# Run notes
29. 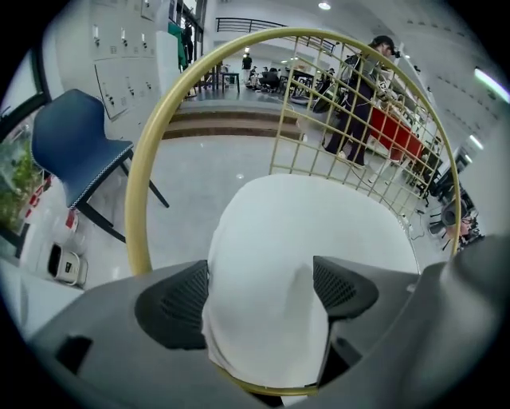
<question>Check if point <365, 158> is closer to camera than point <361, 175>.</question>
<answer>no</answer>
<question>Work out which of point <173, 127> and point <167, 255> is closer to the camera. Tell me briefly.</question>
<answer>Closer: point <167, 255></answer>
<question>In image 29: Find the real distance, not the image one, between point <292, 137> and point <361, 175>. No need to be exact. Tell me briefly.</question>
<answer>Somewhere around 99 cm.</answer>
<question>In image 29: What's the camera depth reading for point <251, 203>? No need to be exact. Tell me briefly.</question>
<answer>12 cm, roughly.</answer>
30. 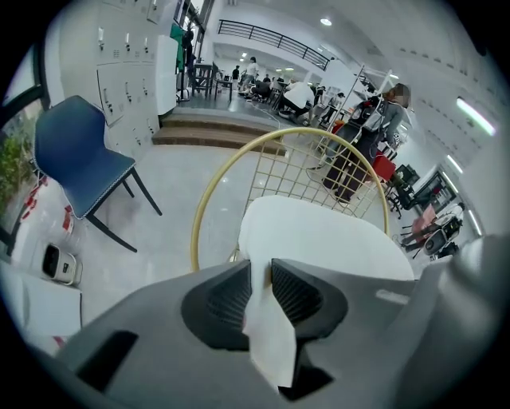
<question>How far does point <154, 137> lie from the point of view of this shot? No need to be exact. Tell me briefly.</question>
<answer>The camera is 106 cm from point <154, 137>.</answer>
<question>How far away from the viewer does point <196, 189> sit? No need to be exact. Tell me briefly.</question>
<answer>The camera is 93 cm from point <196, 189>.</answer>
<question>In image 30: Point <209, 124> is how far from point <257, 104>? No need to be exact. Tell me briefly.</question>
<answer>About 197 cm, straight-line.</answer>
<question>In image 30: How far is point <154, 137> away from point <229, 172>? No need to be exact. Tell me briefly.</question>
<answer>107 cm or so.</answer>
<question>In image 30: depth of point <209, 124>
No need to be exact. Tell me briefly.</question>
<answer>It's roughly 140 cm from the lens.</answer>
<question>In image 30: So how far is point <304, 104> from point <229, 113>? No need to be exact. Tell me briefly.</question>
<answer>Approximately 143 cm.</answer>
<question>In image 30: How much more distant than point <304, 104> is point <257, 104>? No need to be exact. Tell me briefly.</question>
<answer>It's 72 cm deeper.</answer>
